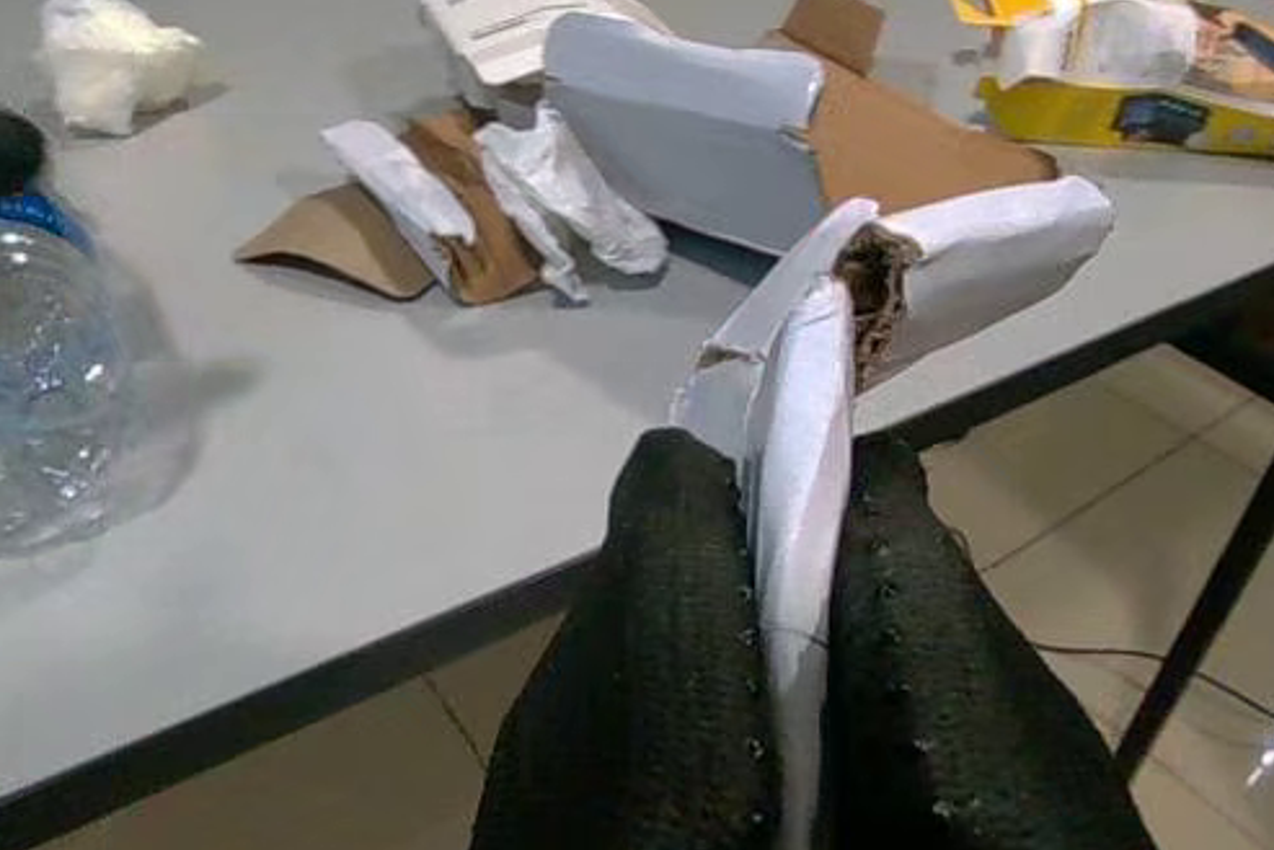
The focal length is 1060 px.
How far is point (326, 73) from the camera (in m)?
0.456
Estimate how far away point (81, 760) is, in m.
0.187
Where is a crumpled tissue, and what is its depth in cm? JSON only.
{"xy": [109, 50], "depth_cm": 38.2}
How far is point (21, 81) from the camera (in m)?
0.425
